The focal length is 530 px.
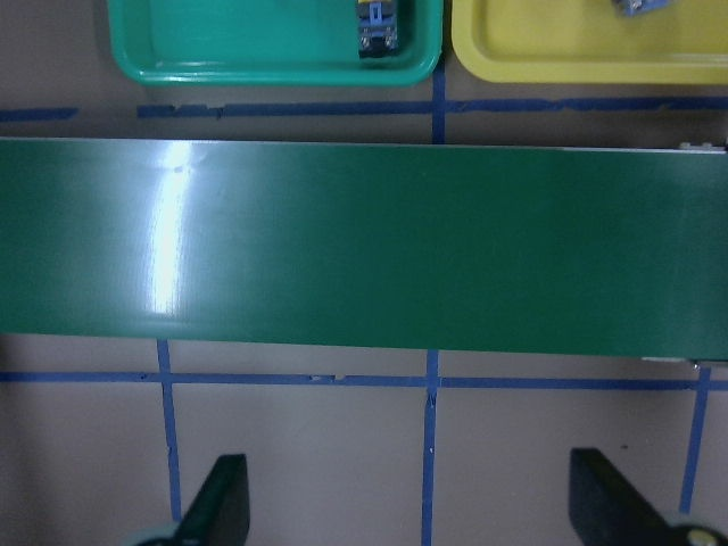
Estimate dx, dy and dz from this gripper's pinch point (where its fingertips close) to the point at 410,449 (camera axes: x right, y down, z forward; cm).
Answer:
(2.9, 10.7, 33.2)

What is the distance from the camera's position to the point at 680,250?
37.0cm

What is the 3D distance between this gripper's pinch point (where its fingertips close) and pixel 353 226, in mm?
238

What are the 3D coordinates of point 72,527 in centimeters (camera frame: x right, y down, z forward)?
(-29.8, 25.8, 53.3)

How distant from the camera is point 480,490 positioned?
1.632ft

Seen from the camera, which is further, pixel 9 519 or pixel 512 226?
pixel 9 519

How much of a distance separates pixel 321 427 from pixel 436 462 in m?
0.112

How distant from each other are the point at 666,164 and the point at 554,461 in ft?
0.919

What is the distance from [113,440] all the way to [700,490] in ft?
1.818

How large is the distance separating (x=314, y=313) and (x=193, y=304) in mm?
91

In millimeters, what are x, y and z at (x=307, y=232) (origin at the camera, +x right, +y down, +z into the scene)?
(-42, -29, 382)

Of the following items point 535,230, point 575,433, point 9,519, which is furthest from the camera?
point 9,519

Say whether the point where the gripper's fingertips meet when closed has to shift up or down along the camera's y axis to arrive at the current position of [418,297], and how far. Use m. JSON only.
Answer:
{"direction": "up", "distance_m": 0.040}

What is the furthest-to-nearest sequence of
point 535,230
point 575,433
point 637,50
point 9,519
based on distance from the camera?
point 9,519 → point 575,433 → point 637,50 → point 535,230

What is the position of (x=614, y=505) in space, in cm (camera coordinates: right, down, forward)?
(5.6, 5.2, 11.8)

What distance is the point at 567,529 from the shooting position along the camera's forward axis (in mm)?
501

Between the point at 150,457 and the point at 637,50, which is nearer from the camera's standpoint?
the point at 637,50

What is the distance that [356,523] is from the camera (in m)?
0.513

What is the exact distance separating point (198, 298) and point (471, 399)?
25.4cm

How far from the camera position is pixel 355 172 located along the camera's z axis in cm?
37.2

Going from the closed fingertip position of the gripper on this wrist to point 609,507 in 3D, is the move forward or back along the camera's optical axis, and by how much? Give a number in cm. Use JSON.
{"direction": "back", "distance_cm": 3.9}

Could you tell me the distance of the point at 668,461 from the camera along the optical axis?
18.93 inches

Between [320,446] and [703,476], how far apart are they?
1.160 ft

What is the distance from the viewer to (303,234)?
0.382 m

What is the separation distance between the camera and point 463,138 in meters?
0.429

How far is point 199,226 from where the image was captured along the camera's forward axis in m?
0.385

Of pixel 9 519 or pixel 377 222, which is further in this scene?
pixel 9 519
